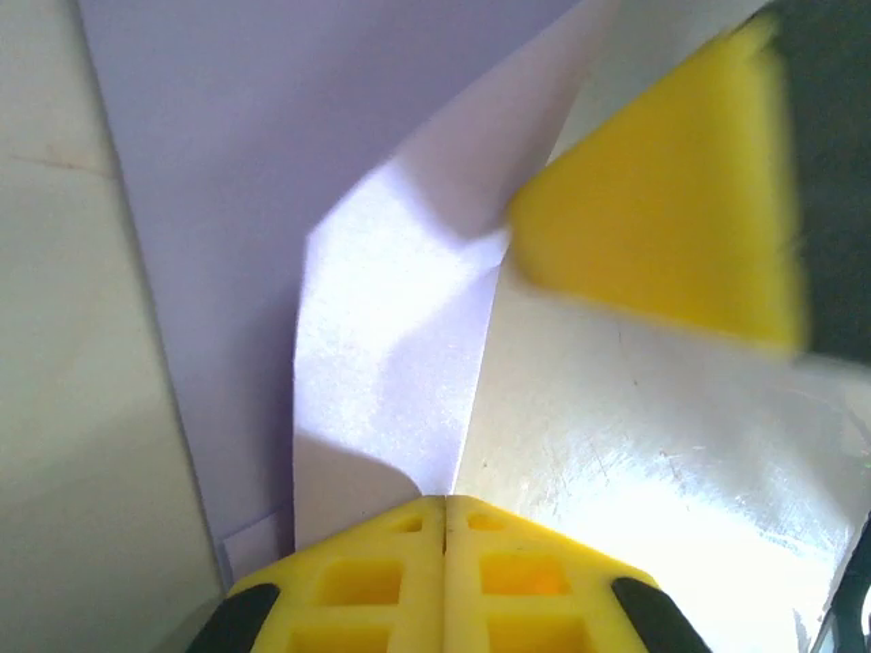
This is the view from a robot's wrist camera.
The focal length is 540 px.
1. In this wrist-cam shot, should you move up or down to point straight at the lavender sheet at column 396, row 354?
up
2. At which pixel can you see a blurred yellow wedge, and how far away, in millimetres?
column 667, row 204, 58 millimetres
